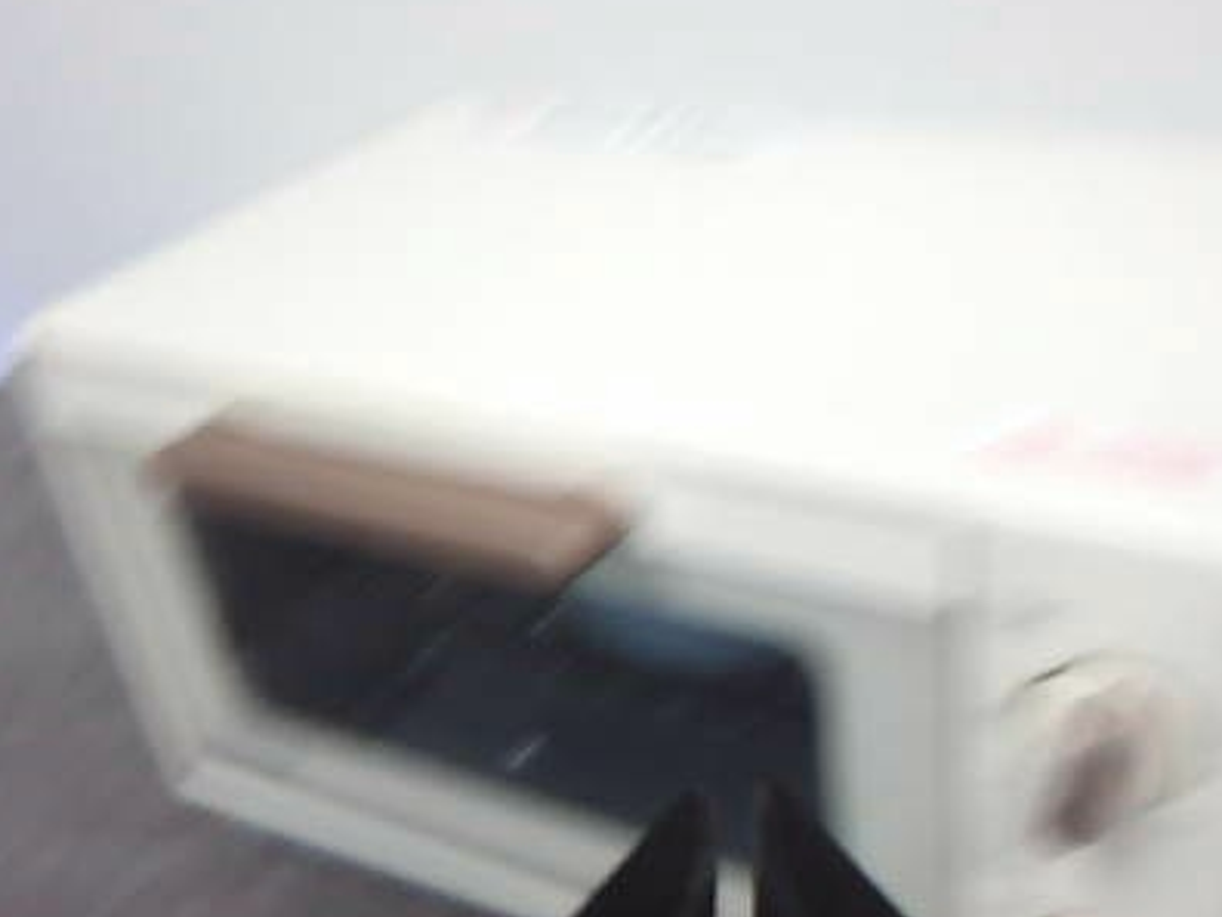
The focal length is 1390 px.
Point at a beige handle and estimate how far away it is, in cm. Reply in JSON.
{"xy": [501, 532], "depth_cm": 31.3}
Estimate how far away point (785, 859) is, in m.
0.104
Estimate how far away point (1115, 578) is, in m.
0.269
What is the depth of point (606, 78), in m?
0.723
